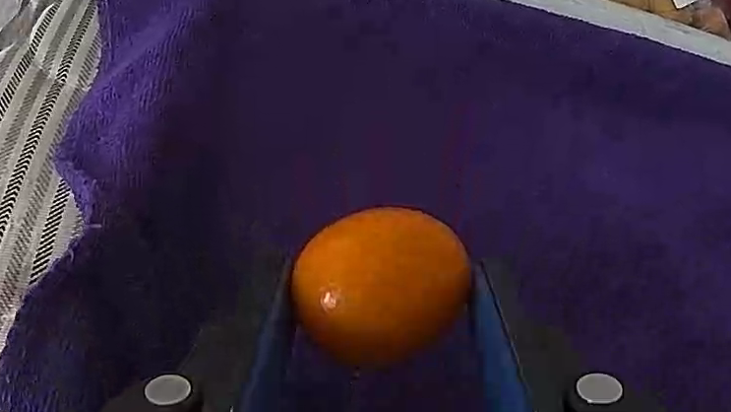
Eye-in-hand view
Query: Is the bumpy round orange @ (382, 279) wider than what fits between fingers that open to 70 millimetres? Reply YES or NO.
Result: NO
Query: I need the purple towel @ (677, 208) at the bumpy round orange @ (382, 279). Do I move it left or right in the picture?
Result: left
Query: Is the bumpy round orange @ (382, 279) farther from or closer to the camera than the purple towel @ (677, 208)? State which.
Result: closer
